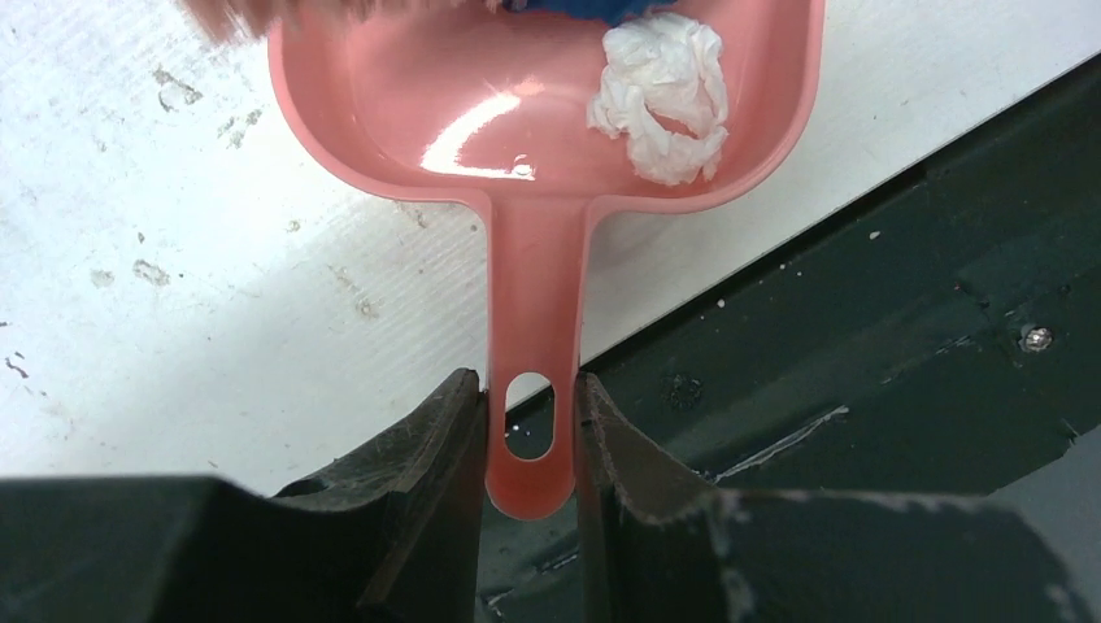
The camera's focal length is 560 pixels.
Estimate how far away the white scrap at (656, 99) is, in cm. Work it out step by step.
Real size ≈ 3.6 cm
Opposite edges: (592, 99), (727, 99)
Size in the image = 727 − 592 = 135 px
Distance from the camera = focal length × real size / size in the image = 560 × 3.6 / 135 = 14.9 cm
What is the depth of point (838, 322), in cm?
20.3
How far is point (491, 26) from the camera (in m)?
0.151
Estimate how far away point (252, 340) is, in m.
0.196
